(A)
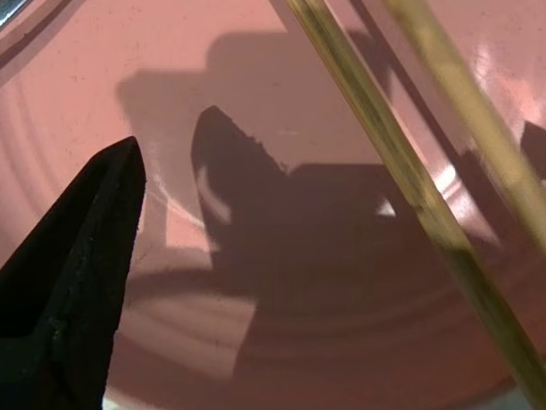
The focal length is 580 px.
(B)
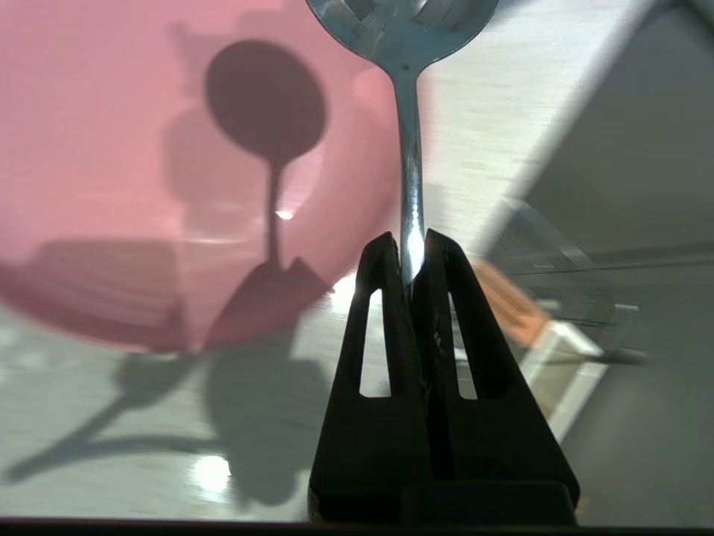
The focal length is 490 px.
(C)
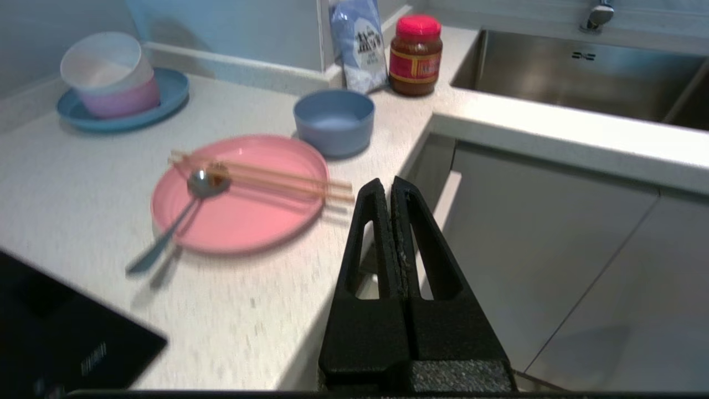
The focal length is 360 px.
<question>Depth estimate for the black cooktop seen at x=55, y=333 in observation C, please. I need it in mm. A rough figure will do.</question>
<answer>around 323 mm</answer>
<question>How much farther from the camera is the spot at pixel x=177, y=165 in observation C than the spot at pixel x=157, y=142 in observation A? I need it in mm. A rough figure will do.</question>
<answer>282 mm</answer>
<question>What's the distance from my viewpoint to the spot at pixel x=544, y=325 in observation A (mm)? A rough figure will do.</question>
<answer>around 126 mm</answer>
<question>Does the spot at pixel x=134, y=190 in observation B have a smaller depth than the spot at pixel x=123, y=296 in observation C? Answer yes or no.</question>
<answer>yes</answer>
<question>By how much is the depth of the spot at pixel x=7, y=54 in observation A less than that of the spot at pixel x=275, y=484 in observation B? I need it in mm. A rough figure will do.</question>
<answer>50 mm</answer>
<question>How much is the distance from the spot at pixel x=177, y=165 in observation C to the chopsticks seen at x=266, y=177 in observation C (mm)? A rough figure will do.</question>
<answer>around 108 mm</answer>
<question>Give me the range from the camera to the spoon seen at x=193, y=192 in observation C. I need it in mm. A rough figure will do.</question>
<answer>around 429 mm</answer>
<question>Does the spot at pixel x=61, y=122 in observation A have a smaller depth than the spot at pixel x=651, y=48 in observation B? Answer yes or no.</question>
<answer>yes</answer>
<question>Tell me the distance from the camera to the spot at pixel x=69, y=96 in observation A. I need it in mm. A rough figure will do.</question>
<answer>around 171 mm</answer>
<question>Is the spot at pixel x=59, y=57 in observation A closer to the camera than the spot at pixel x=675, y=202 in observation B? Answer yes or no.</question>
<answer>yes</answer>
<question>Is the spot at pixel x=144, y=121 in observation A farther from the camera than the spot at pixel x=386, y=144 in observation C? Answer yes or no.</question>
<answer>no</answer>
